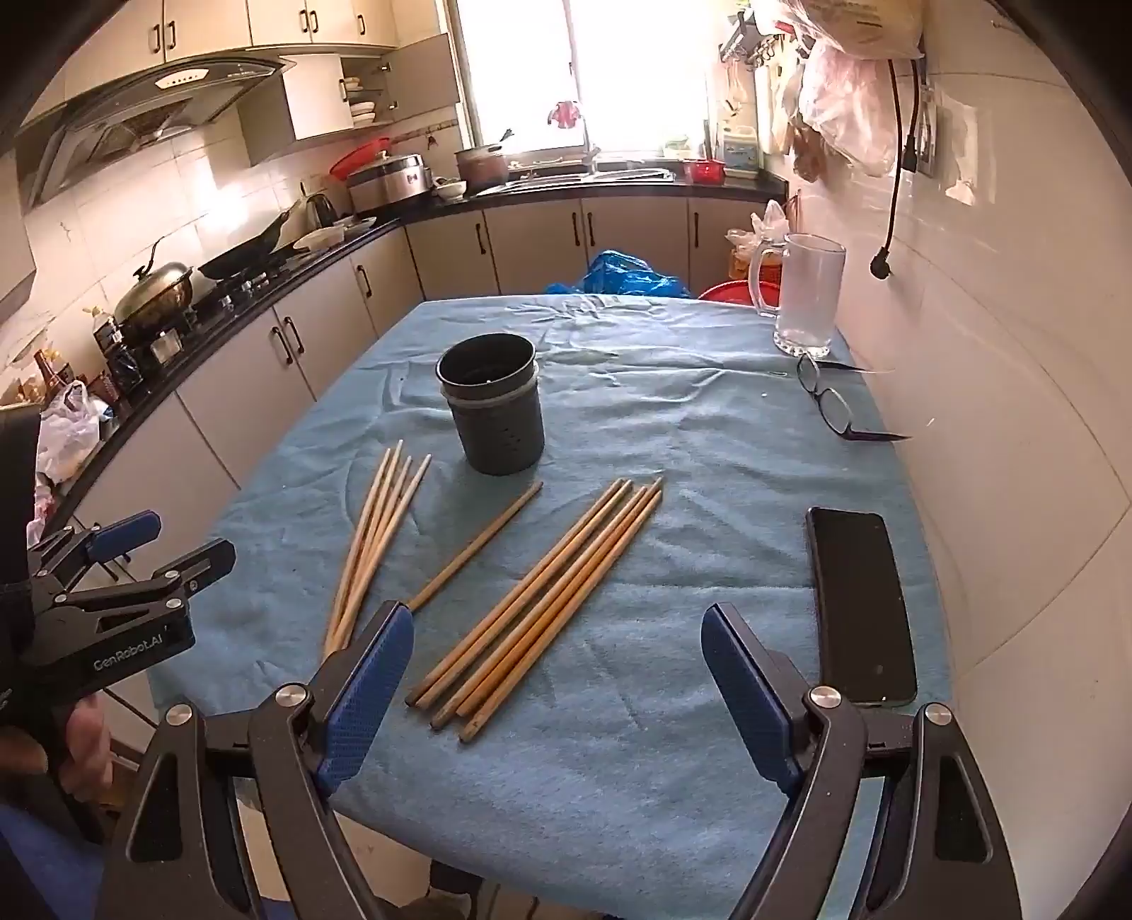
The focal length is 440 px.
Question: If a depth cutoff kept only the closer of the cup and the black phone, would the cup be cut out? Format: JSON
Answer: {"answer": "yes"}

Question: If the items were numbered upward starting from the bottom of the picture, which of the black phone or the cup gets the larger number? Format: JSON
Answer: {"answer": "the cup"}

